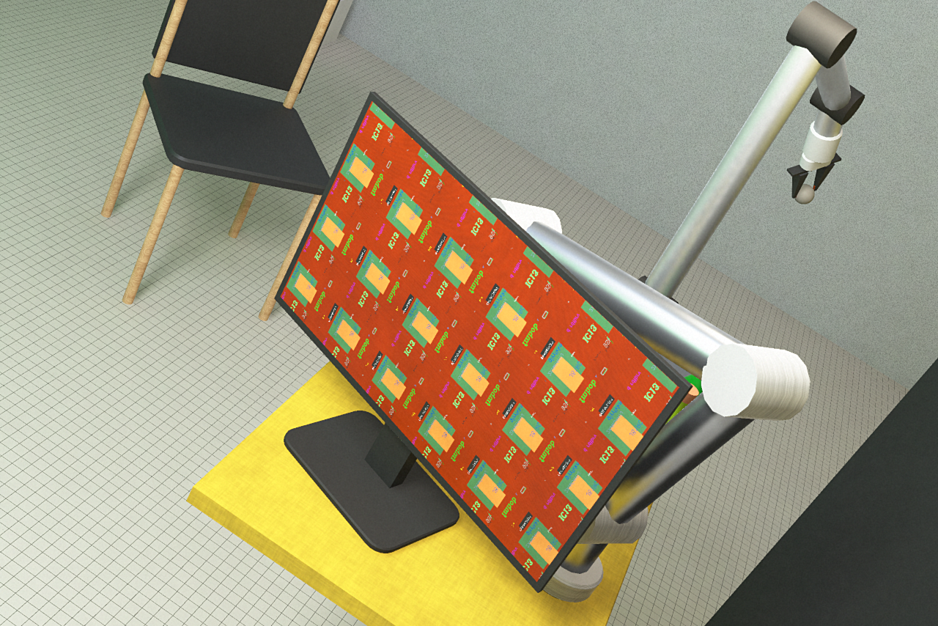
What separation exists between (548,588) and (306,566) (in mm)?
334

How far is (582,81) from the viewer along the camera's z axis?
15.795 ft

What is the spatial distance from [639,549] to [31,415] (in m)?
1.61

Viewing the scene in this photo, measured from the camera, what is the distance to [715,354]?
1.29 meters

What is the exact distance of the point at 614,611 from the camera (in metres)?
2.86

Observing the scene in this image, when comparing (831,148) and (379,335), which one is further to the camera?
(831,148)

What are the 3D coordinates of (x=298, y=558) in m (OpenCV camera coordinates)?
(-0.202, 0.292, 1.350)

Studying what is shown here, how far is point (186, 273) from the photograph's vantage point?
10.338 feet

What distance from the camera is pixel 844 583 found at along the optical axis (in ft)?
5.59

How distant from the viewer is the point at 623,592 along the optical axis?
9.617 ft

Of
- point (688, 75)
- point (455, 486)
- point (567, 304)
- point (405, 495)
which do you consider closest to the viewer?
point (567, 304)

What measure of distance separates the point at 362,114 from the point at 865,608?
957 millimetres

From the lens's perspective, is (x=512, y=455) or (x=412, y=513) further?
(x=412, y=513)

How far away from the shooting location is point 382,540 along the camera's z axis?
142.1 centimetres

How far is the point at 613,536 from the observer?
1.45m

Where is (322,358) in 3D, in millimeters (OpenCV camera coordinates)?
(-405, 124, 3131)

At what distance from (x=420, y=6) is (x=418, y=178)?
12.223ft

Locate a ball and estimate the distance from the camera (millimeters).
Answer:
[805, 194], 2210 millimeters
